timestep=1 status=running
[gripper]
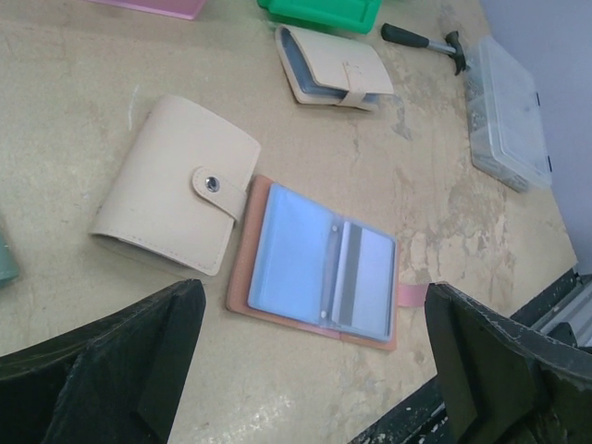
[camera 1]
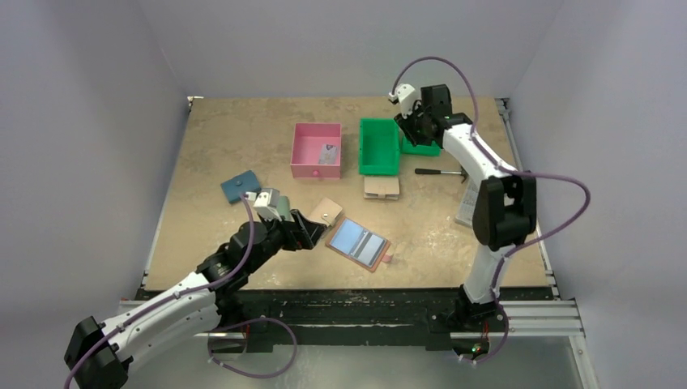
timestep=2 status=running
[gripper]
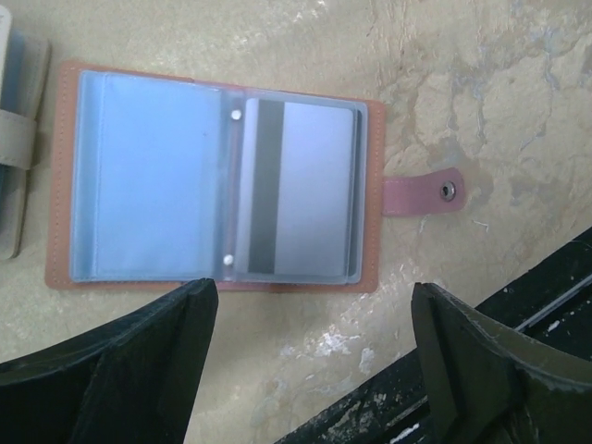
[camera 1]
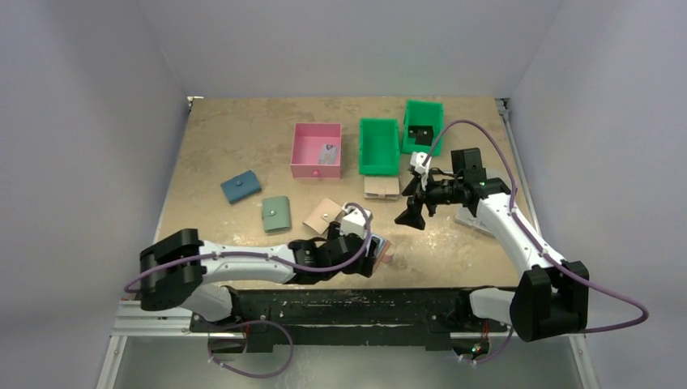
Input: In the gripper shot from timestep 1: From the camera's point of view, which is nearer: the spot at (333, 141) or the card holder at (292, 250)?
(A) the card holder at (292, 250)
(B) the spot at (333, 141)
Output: A
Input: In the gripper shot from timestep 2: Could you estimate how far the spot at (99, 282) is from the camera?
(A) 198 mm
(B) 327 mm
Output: A
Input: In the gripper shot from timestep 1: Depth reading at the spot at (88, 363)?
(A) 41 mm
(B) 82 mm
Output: B
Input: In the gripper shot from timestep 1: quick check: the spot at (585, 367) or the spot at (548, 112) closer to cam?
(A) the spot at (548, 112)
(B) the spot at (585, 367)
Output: B
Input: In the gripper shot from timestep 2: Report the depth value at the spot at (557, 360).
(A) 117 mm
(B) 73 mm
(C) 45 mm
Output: B
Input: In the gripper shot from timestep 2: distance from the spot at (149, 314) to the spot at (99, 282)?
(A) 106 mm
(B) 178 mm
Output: A
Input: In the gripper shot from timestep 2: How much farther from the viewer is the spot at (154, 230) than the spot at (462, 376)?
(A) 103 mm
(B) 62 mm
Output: A
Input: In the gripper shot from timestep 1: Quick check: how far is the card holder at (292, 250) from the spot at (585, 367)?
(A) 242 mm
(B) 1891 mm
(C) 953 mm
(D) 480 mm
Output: A
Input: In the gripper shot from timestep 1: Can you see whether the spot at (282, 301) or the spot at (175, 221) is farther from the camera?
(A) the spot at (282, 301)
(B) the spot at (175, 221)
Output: A
